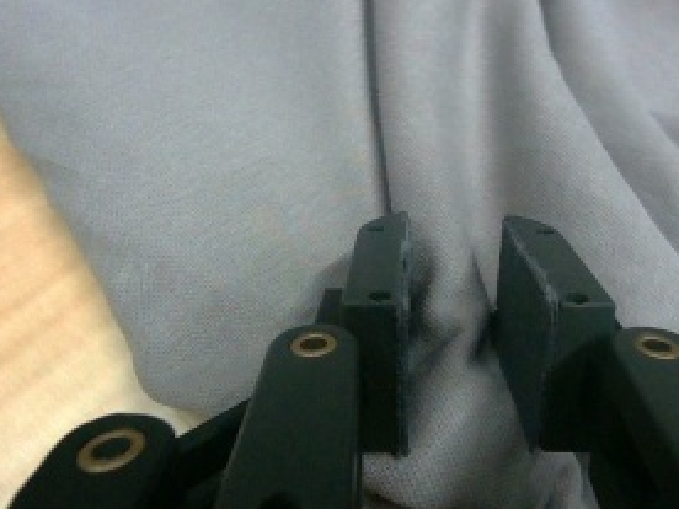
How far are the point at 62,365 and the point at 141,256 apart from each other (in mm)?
30

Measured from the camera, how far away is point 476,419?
0.086 metres

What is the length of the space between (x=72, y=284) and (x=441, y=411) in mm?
80

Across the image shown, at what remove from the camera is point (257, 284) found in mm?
102

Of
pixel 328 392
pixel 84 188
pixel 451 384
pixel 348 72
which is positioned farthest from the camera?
pixel 348 72

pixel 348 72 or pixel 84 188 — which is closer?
pixel 84 188

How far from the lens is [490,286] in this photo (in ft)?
0.323

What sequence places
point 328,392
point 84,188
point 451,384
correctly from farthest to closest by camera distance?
point 84,188 > point 451,384 > point 328,392

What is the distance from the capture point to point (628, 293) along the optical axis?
0.094 metres

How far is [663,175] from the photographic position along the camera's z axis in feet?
0.363

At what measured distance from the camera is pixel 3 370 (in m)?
0.114

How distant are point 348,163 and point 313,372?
62 mm

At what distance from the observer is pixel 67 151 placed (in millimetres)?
119

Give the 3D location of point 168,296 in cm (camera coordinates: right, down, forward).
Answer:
(-3.0, 0.8, 10.1)

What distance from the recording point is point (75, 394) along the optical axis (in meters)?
0.111

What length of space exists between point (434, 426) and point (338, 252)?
0.037 metres

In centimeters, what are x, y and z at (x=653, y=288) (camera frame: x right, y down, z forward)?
(5.9, 0.7, 9.4)

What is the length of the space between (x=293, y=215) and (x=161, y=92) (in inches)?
1.96

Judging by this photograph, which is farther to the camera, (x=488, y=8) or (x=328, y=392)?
(x=488, y=8)

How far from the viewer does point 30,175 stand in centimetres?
12.7

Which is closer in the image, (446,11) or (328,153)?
(328,153)

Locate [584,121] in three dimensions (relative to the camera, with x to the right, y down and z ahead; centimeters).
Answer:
(5.6, -3.0, 11.6)

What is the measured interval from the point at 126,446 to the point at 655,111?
137 mm
